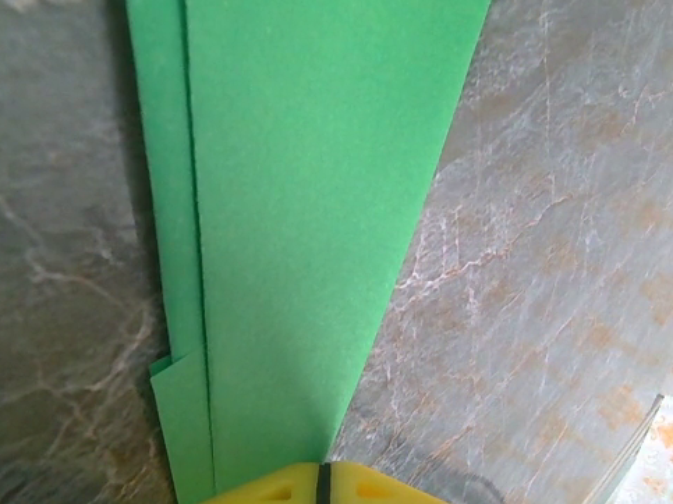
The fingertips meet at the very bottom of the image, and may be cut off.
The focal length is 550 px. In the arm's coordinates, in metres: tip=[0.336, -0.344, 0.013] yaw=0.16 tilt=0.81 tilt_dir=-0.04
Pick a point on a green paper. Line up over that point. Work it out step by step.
Green paper: at (319, 162)
Going straight down, the gripper lands at: (308, 481)
Gap right in the image: about 0.003 m
Gap up in the image: about 0.058 m
Image right, in the arm's axes = (cos(yaw), sin(yaw)) = (cos(0.16), sin(0.16)) = (0.987, 0.159)
Image up, in the arm's axes = (-sin(yaw), cos(yaw)) = (-0.159, 0.987)
Move = gap right * image right + gap up * image up = 0.003 * (0.987, 0.159) + 0.058 * (-0.159, 0.987) = (-0.006, 0.058) m
Target = tip + move = (0.336, -0.344) + (-0.006, 0.058) = (0.330, -0.286) m
Length of the move = sqrt((-0.006)^2 + 0.058^2) = 0.058 m
Lined up to begin with (within 0.02 m)? 0.058 >= 0.02, so no
